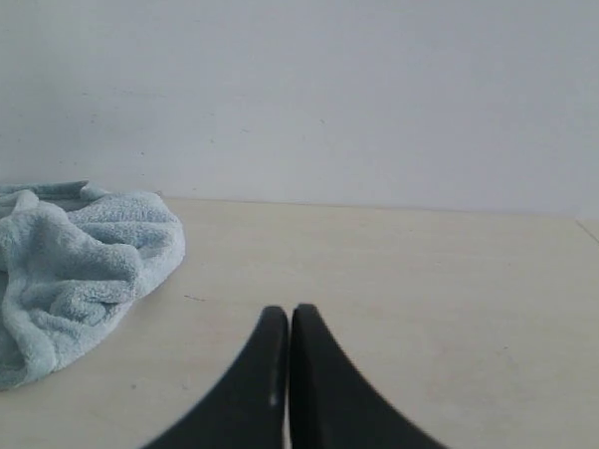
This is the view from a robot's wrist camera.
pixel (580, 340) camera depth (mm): 457
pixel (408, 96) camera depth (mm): 624
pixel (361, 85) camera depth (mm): 619
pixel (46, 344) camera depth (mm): 421
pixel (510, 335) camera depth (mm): 460
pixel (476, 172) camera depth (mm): 674
